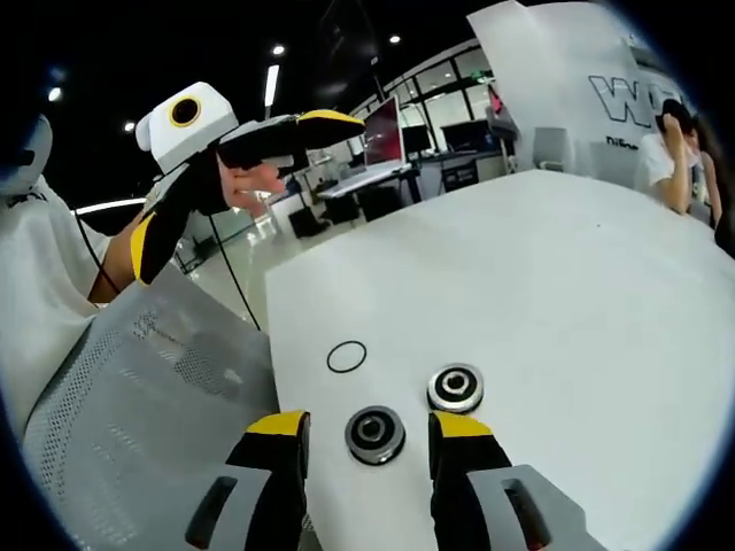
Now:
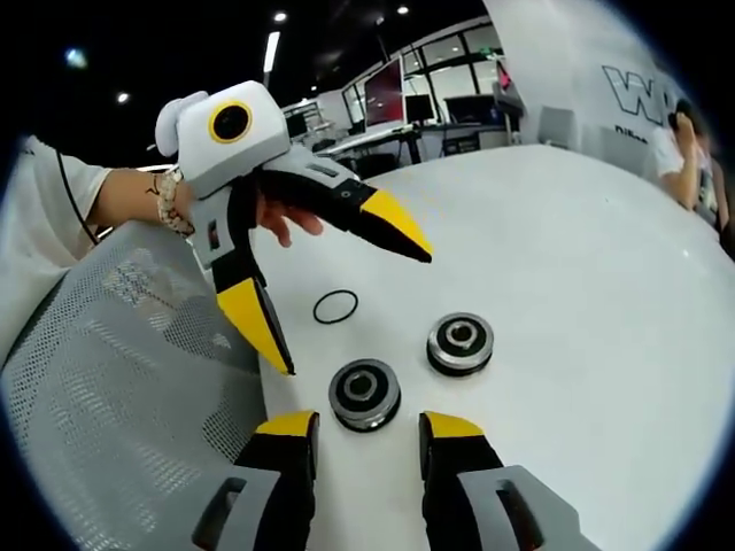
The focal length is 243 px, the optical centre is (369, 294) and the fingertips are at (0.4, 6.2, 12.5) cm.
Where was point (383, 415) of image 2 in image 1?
[391, 451]
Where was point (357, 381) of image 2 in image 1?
[369, 425]
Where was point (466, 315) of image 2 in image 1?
[460, 365]
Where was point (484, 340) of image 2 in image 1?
[474, 386]
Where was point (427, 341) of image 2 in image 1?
[427, 388]
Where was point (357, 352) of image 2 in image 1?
[367, 399]
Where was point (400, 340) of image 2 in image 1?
[403, 386]
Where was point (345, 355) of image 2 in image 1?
[356, 401]
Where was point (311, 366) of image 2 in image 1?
[328, 410]
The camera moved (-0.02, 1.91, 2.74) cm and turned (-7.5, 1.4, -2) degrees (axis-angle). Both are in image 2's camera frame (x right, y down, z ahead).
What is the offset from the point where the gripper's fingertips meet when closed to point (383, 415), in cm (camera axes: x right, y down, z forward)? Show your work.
In image 1: (391, 451)
Lens distortion: too large to triangulate
Depth ~ 11.9 cm
Right of the camera ~ 0.7 cm
Down from the camera ~ 6.5 cm
From the fingertips = (right, down, depth) - fingertips = (0.7, 6.5, 11.9) - (0.4, 6.2, 12.5) = (0.3, 0.3, -0.6) cm
Is that point where the fingertips would close? yes
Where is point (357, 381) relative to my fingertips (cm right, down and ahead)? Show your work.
In image 1: (369, 425)
Lens distortion: small
With the camera's turn undone = (369, 425) rotated by (7.5, -1.4, 2) degrees = (359, 386)
Parallax in y = 386 - 381 = 5 px, too small to triangulate
Depth ~ 13.5 cm
Right of the camera ~ -0.7 cm
Down from the camera ~ 5.1 cm
From the fingertips = (right, down, depth) - fingertips = (-0.7, 5.1, 13.5) - (0.4, 6.2, 12.5) = (-1.1, -1.1, 1.0) cm
Is that point where the fingertips would close? maybe
